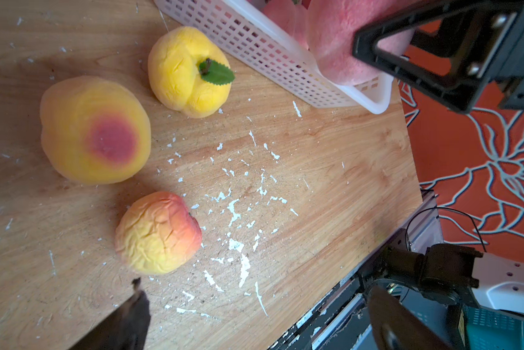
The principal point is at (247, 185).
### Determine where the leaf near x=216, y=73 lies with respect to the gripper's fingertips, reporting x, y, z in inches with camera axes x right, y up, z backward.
(-1.3, 5.6, -3.8)

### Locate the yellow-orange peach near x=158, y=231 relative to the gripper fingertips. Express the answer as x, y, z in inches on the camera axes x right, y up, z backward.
(-3.0, 0.5, -3.0)

